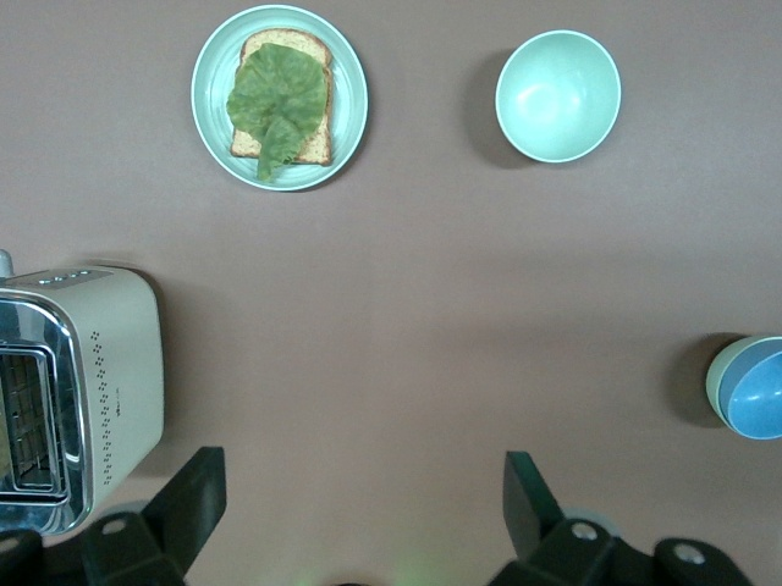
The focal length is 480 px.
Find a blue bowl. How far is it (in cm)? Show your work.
Position in the image: (756, 393)
Endpoints: (743, 338), (743, 436)
Apparent size = 436 − 338 = 98 px
True size ≈ 12.1 cm
Depth = focal length × true size / apparent size = 480 × 12.1 / 98 = 59.3 cm
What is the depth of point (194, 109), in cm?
53.0
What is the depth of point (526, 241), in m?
0.591
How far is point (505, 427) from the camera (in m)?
0.642
